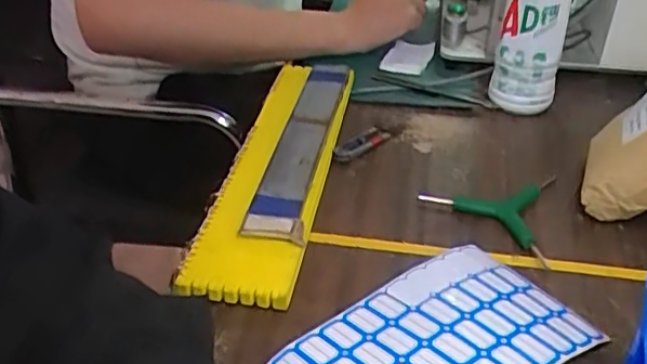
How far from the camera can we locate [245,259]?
0.456 meters

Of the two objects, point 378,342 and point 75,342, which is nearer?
point 75,342

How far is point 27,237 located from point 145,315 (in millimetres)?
69

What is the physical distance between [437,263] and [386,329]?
8.1 cm

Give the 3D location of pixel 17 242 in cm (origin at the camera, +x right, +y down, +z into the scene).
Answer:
(-14.7, 2.9, 30.3)

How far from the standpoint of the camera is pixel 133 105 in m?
0.780

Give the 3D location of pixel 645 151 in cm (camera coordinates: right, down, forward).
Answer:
(24.5, -2.3, 48.0)

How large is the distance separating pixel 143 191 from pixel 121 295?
0.585 metres

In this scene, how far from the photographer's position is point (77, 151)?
34.46 inches

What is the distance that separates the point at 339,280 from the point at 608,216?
0.230 meters

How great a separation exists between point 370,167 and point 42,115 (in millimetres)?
506

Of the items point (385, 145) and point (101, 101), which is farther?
point (101, 101)

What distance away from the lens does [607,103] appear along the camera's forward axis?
0.693m

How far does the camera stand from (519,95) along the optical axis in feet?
2.154

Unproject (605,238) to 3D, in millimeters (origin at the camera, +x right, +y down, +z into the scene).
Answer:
(228, 46, 510)

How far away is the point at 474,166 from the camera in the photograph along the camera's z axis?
585mm

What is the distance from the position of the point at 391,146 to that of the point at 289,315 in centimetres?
24.0

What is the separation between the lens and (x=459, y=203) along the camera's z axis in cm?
52.7

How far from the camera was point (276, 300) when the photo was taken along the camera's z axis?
1.419ft

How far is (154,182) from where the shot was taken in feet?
2.865

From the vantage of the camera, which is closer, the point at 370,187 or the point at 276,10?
the point at 370,187

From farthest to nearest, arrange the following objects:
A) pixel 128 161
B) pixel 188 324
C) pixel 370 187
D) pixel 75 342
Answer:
pixel 128 161 > pixel 370 187 > pixel 188 324 > pixel 75 342

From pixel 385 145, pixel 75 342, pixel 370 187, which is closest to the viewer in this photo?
pixel 75 342
